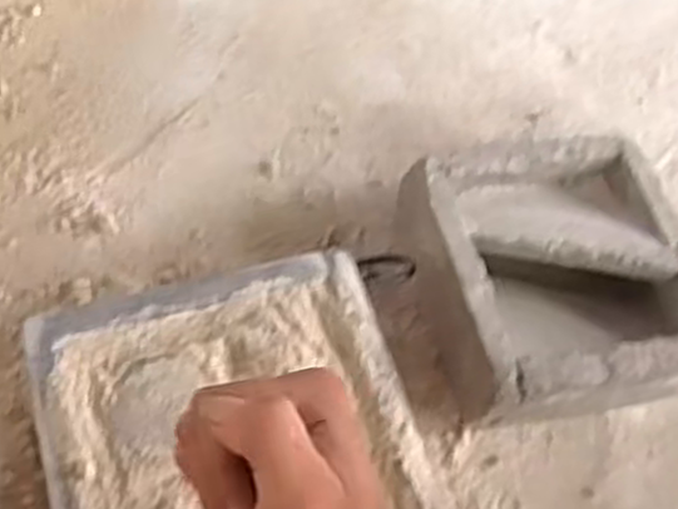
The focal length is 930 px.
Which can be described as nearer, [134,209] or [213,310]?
[213,310]

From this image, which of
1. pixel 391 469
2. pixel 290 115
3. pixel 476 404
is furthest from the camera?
pixel 290 115

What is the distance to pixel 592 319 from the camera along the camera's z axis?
78.7 cm

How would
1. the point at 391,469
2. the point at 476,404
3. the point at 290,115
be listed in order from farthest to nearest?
the point at 290,115 > the point at 476,404 > the point at 391,469

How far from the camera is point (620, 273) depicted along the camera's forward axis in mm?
756

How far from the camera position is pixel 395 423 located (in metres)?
0.634

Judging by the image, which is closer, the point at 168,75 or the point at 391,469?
the point at 391,469

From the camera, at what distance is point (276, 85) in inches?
34.20

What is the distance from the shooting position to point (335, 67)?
88.4 centimetres

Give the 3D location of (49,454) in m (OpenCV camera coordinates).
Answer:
(-0.183, 0.127, 0.583)

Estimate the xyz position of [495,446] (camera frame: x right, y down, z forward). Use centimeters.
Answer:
(11.9, 14.8, 76.9)

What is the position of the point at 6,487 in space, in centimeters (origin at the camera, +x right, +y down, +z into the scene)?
(-24.2, 17.0, 67.0)

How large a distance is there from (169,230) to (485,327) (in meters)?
0.275

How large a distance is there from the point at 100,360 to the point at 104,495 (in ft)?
0.287

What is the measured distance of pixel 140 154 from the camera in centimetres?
82.4

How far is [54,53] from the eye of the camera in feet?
2.889

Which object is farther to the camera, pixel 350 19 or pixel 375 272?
pixel 350 19

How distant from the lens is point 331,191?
0.835 meters

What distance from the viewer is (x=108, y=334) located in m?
0.625

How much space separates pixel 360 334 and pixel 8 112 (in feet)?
1.368

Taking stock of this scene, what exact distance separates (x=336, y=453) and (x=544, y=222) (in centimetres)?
46.0

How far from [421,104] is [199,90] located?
210mm

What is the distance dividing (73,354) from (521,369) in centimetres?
31.8
